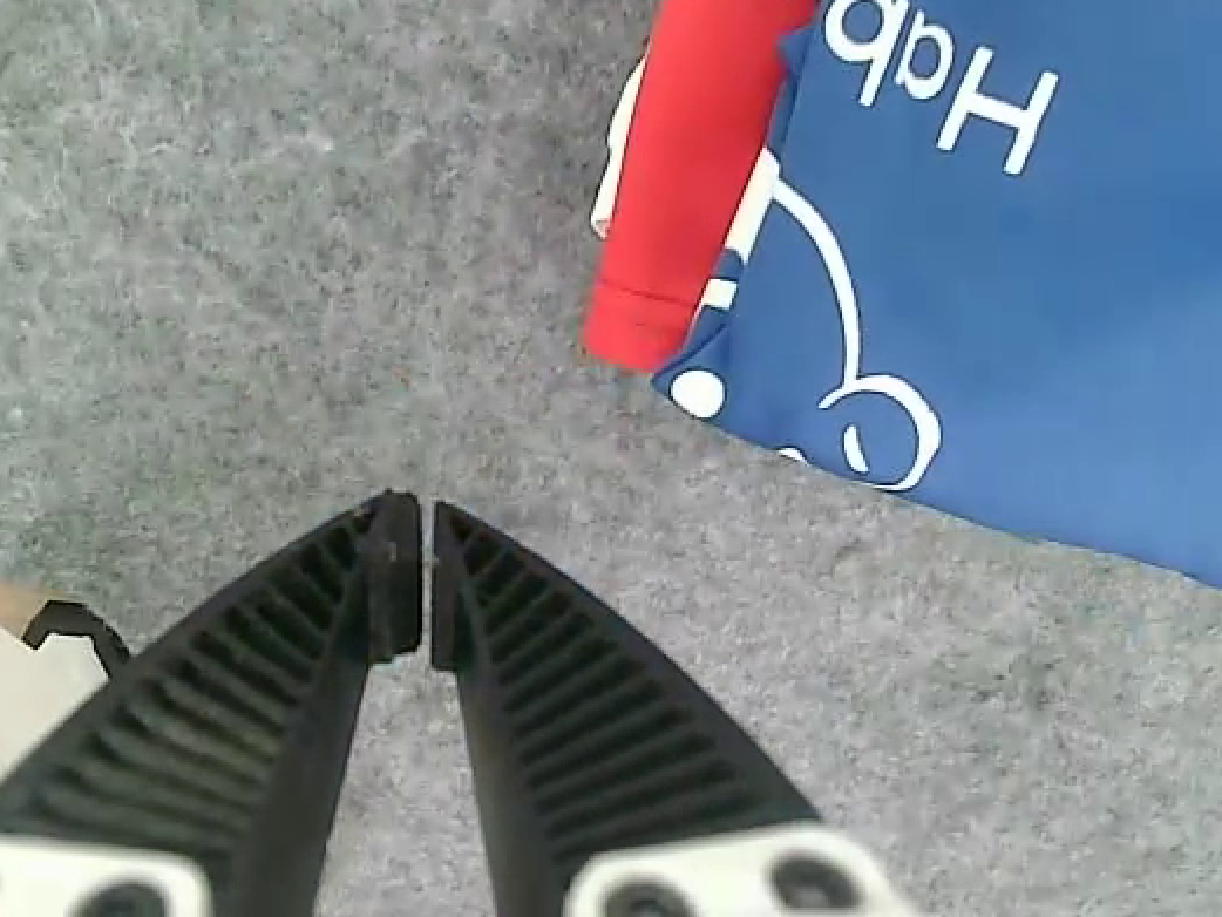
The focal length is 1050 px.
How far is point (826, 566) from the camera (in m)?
0.282
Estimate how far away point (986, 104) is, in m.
0.195
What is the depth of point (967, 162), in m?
0.195
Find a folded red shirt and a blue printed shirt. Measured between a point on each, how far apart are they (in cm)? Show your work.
Folded red shirt: pixel (723, 76), depth ≈ 20.2 cm
Blue printed shirt: pixel (1040, 214), depth ≈ 20.0 cm
Offset across the image ≈ 6.5 cm
Depth offset = 20.2 − 20.0 = 0.2 cm
Straight-line distance = √(offset across the image² + depth offset²) = √(6.5² + 0.2²) = 6.5 cm
